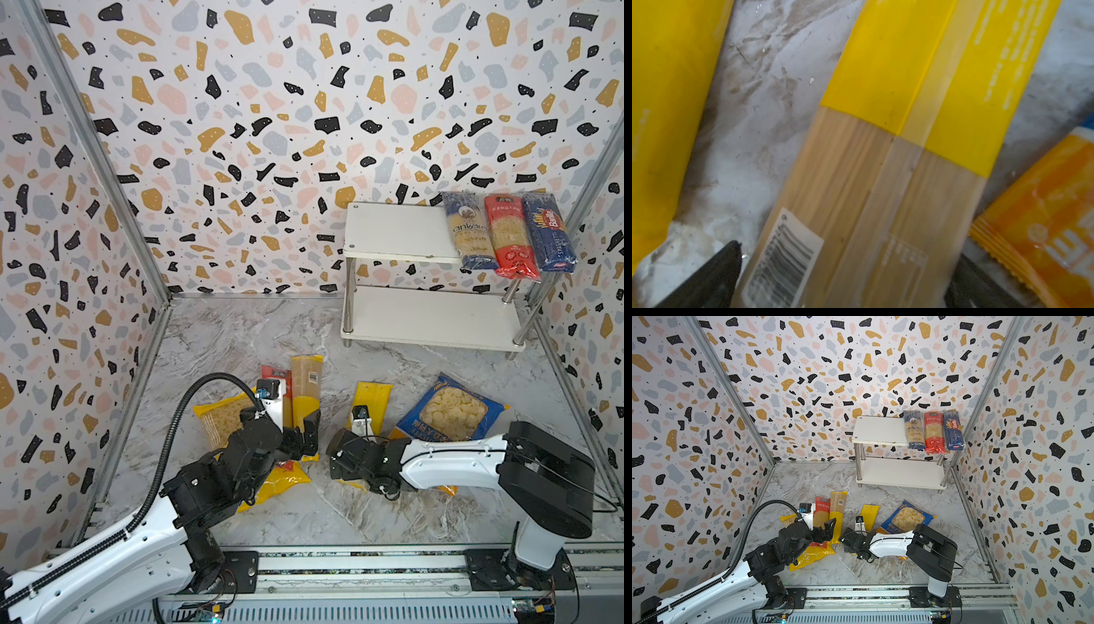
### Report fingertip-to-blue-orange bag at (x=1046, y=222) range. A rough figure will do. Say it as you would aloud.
nine centimetres

